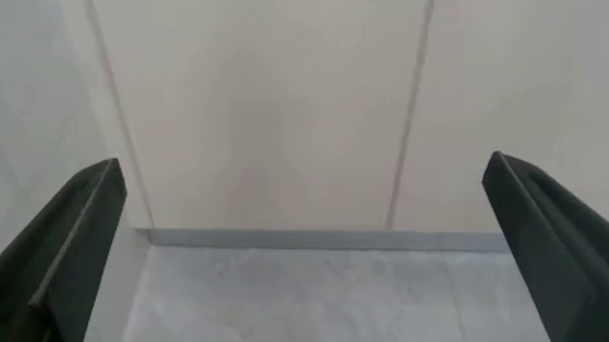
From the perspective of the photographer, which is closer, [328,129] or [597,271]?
[597,271]

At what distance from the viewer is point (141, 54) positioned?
57.3 cm

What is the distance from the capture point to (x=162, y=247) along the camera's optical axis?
34.02 inches

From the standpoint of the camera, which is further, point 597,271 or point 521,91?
point 521,91

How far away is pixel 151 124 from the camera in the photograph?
637mm

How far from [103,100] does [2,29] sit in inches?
7.75

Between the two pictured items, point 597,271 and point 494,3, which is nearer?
point 597,271

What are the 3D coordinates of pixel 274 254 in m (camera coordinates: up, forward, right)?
(-0.152, 0.874, -0.056)

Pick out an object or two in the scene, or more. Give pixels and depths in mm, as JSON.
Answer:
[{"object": "cupboard doors", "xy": [273, 54], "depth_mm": 579}]

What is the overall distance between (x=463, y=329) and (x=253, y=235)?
378mm

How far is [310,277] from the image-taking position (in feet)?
2.76

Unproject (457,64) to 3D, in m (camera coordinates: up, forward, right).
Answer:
(0.126, 0.599, 0.180)

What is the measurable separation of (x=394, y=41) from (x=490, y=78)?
13.3 centimetres

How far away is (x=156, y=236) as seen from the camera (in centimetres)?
86.0

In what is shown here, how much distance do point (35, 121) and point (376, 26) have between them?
385 mm

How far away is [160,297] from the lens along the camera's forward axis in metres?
0.80

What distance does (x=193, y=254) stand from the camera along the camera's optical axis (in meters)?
0.86

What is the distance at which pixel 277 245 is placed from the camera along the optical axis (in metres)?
0.88
